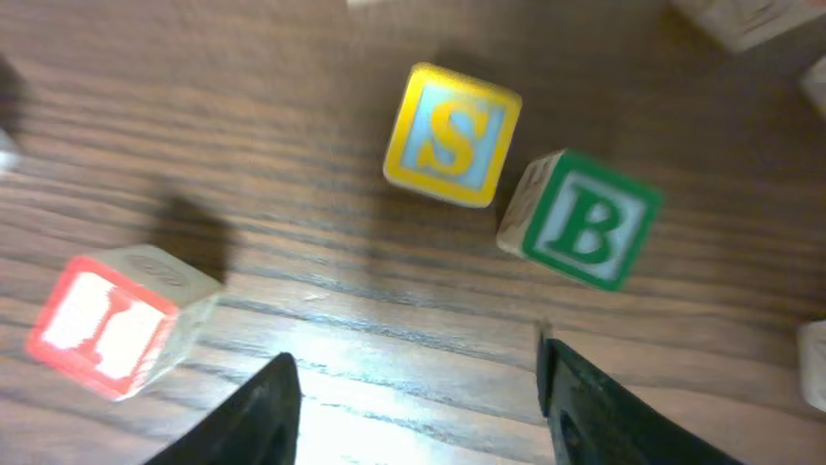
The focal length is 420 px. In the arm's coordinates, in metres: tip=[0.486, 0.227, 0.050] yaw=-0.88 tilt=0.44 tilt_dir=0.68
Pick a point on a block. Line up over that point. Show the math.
Block: at (457, 116)
Going straight down, the gripper lands at: (408, 334)
Offset right in the picture ≈ 0.012 m
Offset up in the picture ≈ 0.065 m
Picture right, in the arm's axes = (cos(yaw), sin(yaw)) = (cos(-0.88), sin(-0.88)) = (0.637, -0.771)
Picture up, in the arm's axes = (-sin(yaw), cos(yaw)) = (0.771, 0.637)
Move = offset right · picture right + offset up · picture up = 0.012 · (0.637, -0.771) + 0.065 · (0.771, 0.637) = (0.058, 0.032) m
New position = tip + move = (0.486, 0.227) + (0.058, 0.032) = (0.544, 0.259) m
Length of the move = √(0.058² + 0.032²) = 0.066 m
Already lined up (within 0.02 m)? 0.066 ≥ 0.02, so no
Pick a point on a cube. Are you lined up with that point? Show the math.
Cube: at (130, 304)
Going straight down, the gripper lands at: (408, 334)
Offset right in the picture ≈ -0.075 m
Offset up in the picture ≈ 0.015 m
Picture right, in the arm's axes = (cos(yaw), sin(yaw)) = (cos(-0.88), sin(-0.88)) = (0.637, -0.771)
Picture up, in the arm's axes = (-sin(yaw), cos(yaw)) = (0.771, 0.637)
Move = offset right · picture right + offset up · picture up = -0.075 · (0.637, -0.771) + 0.015 · (0.771, 0.637) = (-0.036, 0.067) m
New position = tip + move = (0.486, 0.227) + (-0.036, 0.067) = (0.450, 0.294) m
Length of the move = √((-0.036)² + 0.067²) = 0.076 m
Lined up (within 0.02 m)? 0.076 ≥ 0.02, so no
